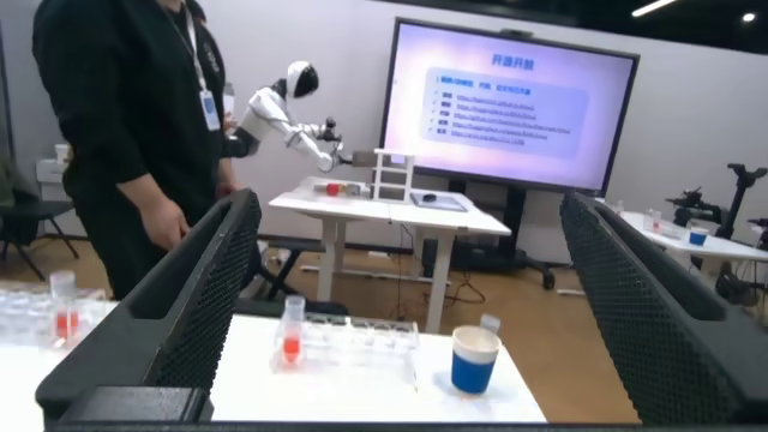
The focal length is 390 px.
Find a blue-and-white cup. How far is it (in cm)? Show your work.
Location: (475, 341)
Edges: (475, 393), (477, 327)
Size in pixels = √((477 - 475)² + (393 - 327)²) = 66 px
Real size ≈ 10.4 cm
Distance = focal length × real size / size in pixels = 390 × 10.4 / 66 = 61.5 cm
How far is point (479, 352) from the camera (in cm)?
59.8
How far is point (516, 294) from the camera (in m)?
2.951
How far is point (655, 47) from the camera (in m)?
3.081
